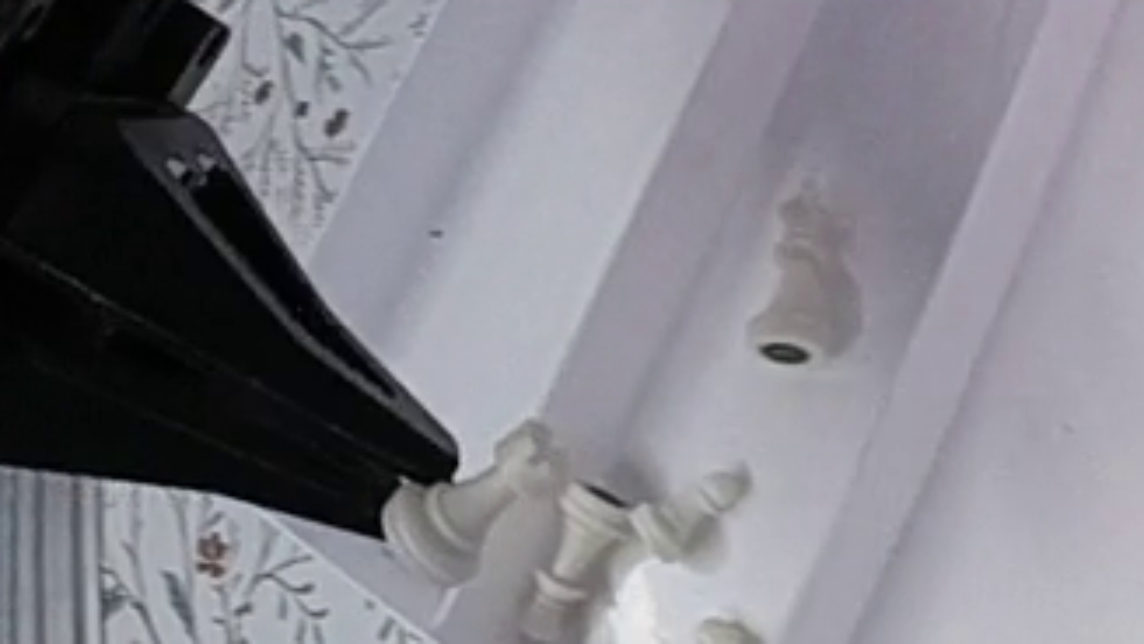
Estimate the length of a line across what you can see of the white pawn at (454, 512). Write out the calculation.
Physical size: about 3.0 cm
Opposite edges: (406, 559), (542, 428)
Size in pixels = sqrt((542 - 406)^2 + (559 - 428)^2) = 189 px
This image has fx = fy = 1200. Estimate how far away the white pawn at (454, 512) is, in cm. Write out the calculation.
Distance = focal length * physical size / size in pixels = 1200 * 3.0 / 189 = 19.0 cm
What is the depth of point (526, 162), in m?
0.351
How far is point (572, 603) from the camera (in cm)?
28.0
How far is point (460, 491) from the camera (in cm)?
18.1
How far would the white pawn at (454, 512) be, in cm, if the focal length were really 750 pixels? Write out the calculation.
Distance = focal length * physical size / size in pixels = 750 * 3.0 / 189 = 11.9 cm
